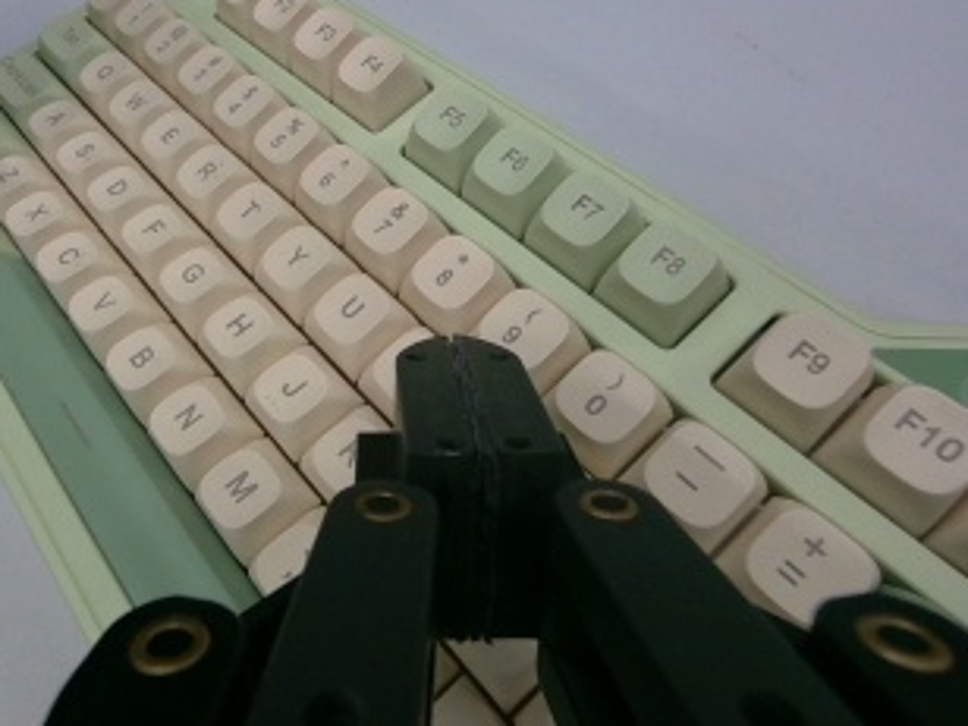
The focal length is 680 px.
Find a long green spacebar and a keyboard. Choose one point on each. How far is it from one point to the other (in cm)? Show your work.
Long green spacebar: pixel (168, 557), depth: about 12.1 cm
Keyboard: pixel (224, 199), depth: about 16.2 cm
Gap in the image plane: about 7.3 cm
Depth gap = 16.2 - 12.1 = 4.1 cm
Total distance = sqrt(gap in the image plane^2 + depth gap^2) = sqrt(7.3^2 + 4.1^2) = 8.4 cm
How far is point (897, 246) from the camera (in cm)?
15.9
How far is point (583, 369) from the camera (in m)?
0.12
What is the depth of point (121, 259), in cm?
16.4
